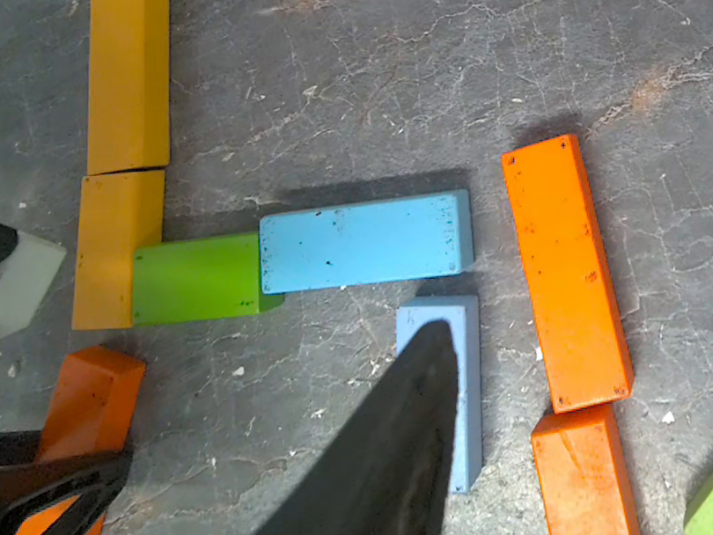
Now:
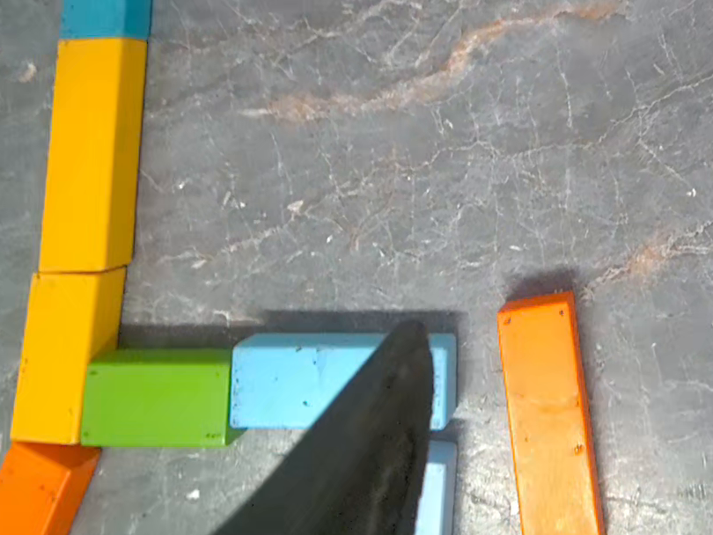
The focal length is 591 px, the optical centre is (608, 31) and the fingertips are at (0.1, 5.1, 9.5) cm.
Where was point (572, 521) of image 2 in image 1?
[593, 348]
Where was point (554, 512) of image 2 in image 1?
[573, 340]
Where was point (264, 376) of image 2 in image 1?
[289, 241]
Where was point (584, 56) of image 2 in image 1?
out of view
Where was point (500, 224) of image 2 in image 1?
[501, 80]
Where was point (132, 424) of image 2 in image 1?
[176, 303]
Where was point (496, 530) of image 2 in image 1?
[524, 378]
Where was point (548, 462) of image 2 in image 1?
[563, 291]
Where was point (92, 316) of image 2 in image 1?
[135, 209]
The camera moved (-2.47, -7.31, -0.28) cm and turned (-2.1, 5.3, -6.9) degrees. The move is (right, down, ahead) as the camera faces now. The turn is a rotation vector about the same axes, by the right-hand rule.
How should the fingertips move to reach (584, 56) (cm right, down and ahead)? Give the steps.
Same point in image 1: out of view, so can't triangulate
Depth by eye: about 25.6 cm
Right of the camera = (x - centre x) * depth / focal length = (584 - 608) * 25.6 / 591 = -1.0 cm
Down from the camera = (y - centre y) * depth / focal length = (56 - 31) * 25.6 / 591 = 1.1 cm
From the fingertips = (right, down, depth) - fingertips = (-1.0, 1.1, 25.6) - (0.1, 5.1, 9.5) = (-1.1, -4.0, 16.1) cm
Between the fingers? no
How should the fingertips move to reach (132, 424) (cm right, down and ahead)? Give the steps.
Same point in image 1: (176, 303)
Lens distortion: small
Without the rotation = (176, 303) rotated by (2.1, -5.3, 6.9) degrees = (62, 237)
Parallax in y = 237 - 424 = -187 px
Pixels from centre = 237 - 31 = 206 px
Depth = (focal length * move down - pixels from centre * move ahead) / parallax = (591 * (-7.31) - 206 * (-0.28)) / (-187) = (-4320.21 - (-57.68)) / (-187) = -4262.53 / (-187) = 22.8 cm
Right of the camera: about -18.4 cm
Down from the camera: about 14.2 cm
From the fingertips = (right, down, depth) - fingertips = (-18.4, 14.2, 22.8) - (0.1, 5.1, 9.5) = (-18.5, 9.1, 13.3) cm
Between the fingers? no
